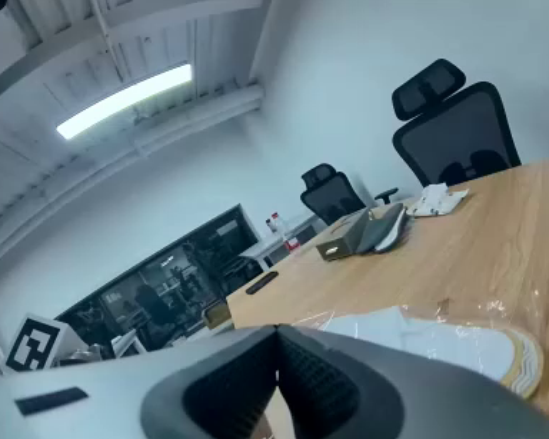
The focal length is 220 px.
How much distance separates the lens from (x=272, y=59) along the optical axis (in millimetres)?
2109

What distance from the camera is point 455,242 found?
1.151 feet

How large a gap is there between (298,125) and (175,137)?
1489 mm

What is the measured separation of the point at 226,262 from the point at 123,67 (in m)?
2.67

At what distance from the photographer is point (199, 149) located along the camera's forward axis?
9.861 ft

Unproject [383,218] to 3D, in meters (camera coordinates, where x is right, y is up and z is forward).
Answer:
(0.345, 0.006, 0.639)

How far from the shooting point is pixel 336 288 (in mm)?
496

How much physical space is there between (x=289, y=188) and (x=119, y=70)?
2501 millimetres

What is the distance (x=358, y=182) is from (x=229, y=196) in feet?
5.81

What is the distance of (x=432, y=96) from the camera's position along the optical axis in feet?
2.59

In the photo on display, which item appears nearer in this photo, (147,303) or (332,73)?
(332,73)

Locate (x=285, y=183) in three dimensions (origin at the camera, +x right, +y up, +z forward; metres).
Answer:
(0.162, 0.544, 3.255)

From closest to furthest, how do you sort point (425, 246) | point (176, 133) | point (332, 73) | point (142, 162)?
1. point (425, 246)
2. point (332, 73)
3. point (176, 133)
4. point (142, 162)

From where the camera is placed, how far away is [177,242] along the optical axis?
280.4 centimetres

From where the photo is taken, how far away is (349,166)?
2077mm

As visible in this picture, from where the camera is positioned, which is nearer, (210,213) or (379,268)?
(379,268)

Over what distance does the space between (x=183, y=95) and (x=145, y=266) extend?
241.0 centimetres

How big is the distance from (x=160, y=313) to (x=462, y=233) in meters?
3.26

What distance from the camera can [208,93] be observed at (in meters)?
2.90

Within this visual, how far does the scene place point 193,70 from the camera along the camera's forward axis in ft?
7.57

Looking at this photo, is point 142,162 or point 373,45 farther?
point 142,162

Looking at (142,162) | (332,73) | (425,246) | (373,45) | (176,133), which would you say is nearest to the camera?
(425,246)

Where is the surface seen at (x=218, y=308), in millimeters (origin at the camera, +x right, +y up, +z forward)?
(-608, -950, 2181)
